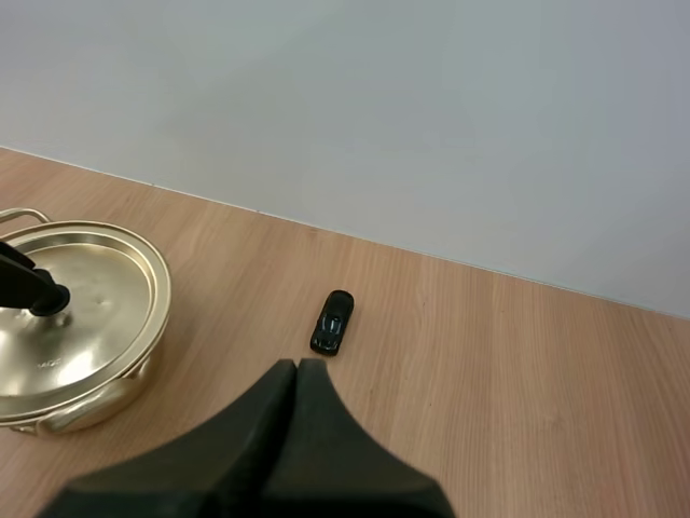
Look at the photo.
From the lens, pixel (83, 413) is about 10.6 inches away.
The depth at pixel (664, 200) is 14.6 inches.
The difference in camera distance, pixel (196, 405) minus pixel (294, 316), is -2.7 inches.
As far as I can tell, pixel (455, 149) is 15.2 inches from the camera.
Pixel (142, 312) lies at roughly 12.5 inches from the camera.
